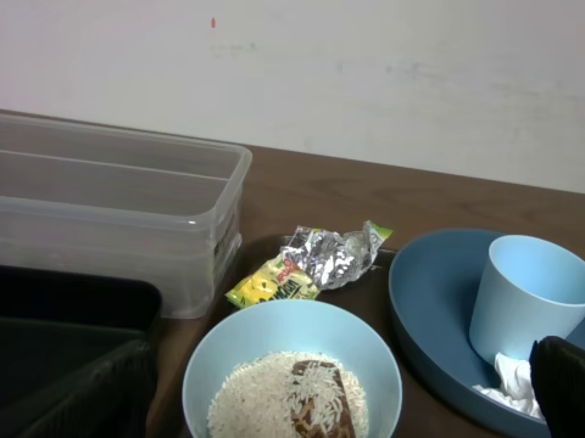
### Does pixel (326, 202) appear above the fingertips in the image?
Yes.

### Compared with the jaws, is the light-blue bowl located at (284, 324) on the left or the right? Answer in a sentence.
That's left.

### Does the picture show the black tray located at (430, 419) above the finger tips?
No.

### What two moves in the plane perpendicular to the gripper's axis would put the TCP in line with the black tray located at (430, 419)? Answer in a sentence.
Move the gripper 2.3in right and 6.4in down.

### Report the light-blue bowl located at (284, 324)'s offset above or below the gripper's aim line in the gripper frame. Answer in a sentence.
You'd move 4.5in down.

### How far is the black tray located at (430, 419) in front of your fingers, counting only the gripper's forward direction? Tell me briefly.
4.2in forward.

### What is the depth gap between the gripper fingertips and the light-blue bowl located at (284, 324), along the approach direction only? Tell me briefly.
5.7in in the pointing direction.

